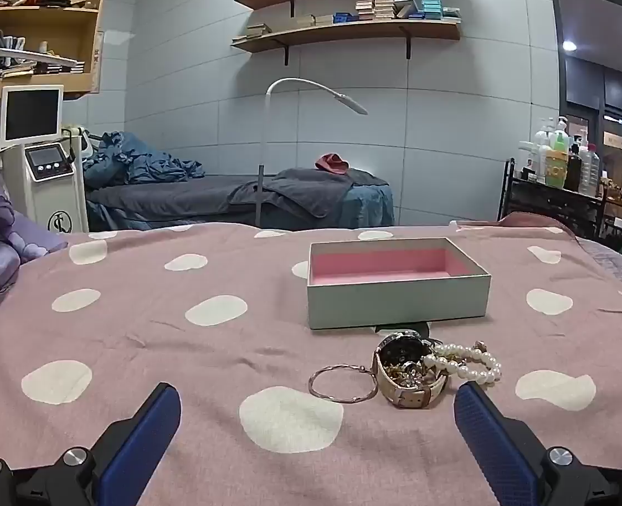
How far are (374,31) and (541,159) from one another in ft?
3.300

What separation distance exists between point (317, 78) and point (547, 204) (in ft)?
4.319

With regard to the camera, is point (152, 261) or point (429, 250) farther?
point (152, 261)

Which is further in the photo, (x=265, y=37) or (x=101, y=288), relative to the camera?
(x=265, y=37)

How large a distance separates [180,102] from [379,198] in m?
1.736

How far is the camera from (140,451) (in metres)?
0.070

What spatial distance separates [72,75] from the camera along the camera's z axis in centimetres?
127.4

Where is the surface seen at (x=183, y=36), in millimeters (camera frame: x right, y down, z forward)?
(-939, -1629, 2034)

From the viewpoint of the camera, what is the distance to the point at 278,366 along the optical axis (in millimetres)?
271

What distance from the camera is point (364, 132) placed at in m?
1.645

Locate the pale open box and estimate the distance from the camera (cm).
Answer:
(399, 297), 33.9 cm

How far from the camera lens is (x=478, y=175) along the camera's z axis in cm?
142.5

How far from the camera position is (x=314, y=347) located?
307mm

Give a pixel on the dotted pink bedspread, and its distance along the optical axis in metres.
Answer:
[205, 483], 0.154 metres

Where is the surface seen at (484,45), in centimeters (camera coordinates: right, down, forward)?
(80.1, -99.8, 123.2)

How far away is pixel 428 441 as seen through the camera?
0.180 metres

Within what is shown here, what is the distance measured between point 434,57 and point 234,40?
3.580ft

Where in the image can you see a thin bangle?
(342,383)

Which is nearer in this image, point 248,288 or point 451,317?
point 451,317

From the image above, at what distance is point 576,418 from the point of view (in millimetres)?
162
